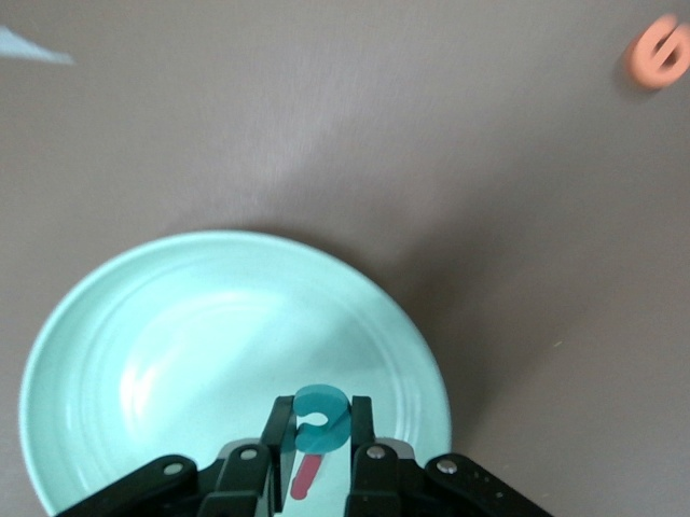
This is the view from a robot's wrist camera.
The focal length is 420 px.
Find the depth of the green plate at column 96, row 322. Answer in cm. Leave out the unit.
19.6

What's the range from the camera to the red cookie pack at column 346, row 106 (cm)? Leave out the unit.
No red cookie pack in view

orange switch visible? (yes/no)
No

How far away does the spot at pixel column 183, row 408 sit from the point where this was shot (cm)? Leave out the unit.
21.1

